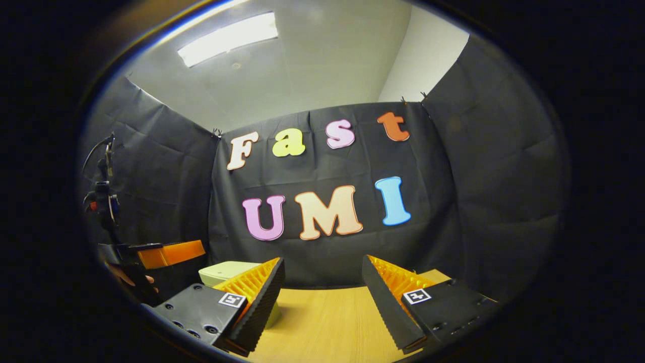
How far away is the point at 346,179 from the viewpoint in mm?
976

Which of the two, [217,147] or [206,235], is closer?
[206,235]

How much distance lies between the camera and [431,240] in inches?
31.56

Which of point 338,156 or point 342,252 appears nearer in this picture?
point 342,252

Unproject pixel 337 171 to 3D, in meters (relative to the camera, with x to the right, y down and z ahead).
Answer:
(0.124, -0.180, 1.003)

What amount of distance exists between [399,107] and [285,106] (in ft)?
6.27

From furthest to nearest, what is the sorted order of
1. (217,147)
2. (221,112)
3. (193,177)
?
(221,112)
(217,147)
(193,177)

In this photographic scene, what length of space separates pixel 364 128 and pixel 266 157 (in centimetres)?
74.3

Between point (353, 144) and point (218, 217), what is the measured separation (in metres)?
1.10

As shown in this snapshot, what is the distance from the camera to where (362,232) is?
2.882 ft

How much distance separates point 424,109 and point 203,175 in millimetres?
1932

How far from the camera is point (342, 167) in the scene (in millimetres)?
1010

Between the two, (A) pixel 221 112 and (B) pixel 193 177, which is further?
(A) pixel 221 112

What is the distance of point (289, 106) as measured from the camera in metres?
2.34

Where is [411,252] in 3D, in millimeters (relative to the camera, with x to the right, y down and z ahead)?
(545, 361, 808)

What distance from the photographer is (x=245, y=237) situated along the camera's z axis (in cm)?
96.3

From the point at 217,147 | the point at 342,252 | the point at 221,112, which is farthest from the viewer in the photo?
the point at 221,112

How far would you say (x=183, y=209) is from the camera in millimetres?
872

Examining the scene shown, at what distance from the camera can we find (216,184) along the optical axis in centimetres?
108.3

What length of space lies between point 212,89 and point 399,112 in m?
2.34

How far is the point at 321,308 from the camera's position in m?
0.57

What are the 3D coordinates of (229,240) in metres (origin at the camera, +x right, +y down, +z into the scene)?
(-0.600, 0.332, 0.974)

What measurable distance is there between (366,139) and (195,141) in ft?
4.53
